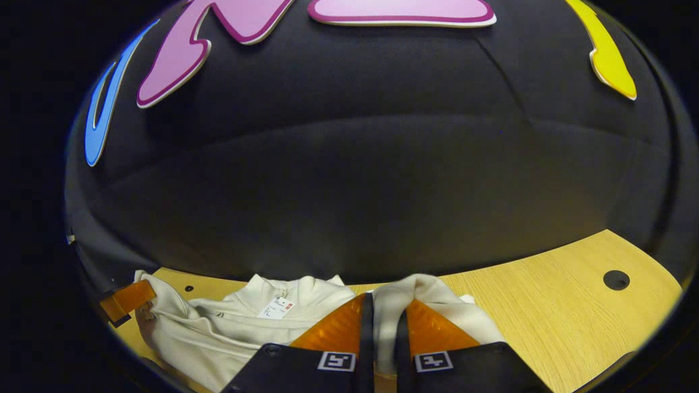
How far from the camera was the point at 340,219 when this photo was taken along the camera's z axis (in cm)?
21.8

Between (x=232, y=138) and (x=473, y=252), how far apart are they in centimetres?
31.1

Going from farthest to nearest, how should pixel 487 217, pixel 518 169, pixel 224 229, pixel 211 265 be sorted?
pixel 211 265, pixel 224 229, pixel 487 217, pixel 518 169

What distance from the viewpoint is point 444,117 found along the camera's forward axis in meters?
0.152

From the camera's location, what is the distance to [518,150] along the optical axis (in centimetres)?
15.8

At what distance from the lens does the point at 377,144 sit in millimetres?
169

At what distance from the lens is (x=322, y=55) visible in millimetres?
129

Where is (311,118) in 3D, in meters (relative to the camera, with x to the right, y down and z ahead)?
(-0.031, -0.069, 0.158)

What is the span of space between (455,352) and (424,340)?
0.070ft

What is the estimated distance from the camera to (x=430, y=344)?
0.229ft

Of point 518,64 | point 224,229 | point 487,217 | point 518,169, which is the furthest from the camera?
point 224,229

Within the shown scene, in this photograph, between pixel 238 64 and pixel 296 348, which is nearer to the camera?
pixel 296 348

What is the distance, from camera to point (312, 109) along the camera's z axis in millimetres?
154

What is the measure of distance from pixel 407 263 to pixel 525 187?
7.01 inches

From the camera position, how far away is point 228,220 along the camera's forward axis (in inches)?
9.08

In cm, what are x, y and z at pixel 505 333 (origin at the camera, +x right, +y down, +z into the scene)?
(16.6, 17.5, 14.6)

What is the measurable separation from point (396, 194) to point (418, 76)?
0.388 ft

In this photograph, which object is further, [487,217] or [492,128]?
[487,217]

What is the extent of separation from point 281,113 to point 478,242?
267 mm

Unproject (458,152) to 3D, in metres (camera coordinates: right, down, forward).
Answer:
(0.093, -0.044, 0.167)

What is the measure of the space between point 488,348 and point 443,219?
172 millimetres

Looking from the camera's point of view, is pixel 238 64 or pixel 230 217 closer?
pixel 238 64

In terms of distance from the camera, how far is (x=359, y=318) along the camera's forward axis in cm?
10.2
